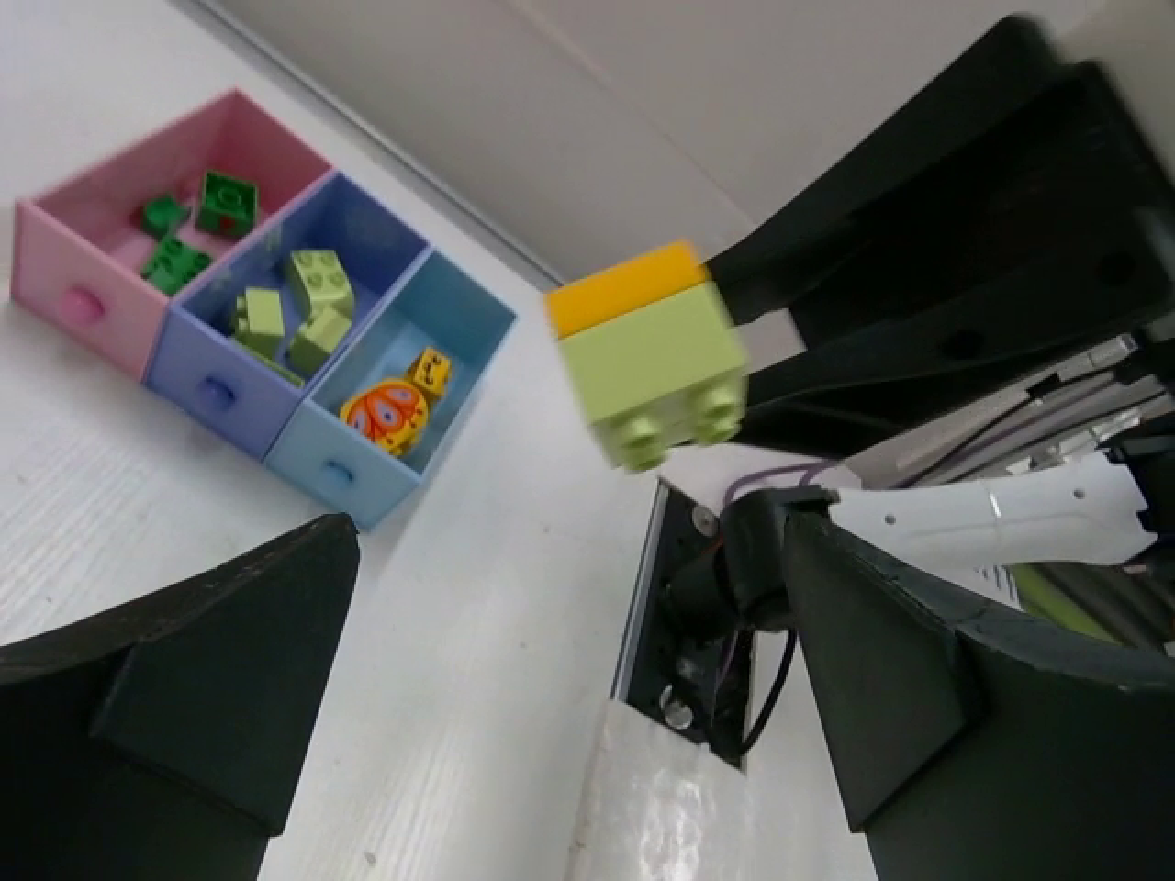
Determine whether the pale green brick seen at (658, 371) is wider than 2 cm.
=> Yes
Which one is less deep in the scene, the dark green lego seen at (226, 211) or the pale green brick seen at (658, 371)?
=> The pale green brick
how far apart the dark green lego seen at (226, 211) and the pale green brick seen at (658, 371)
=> About 41.4 cm
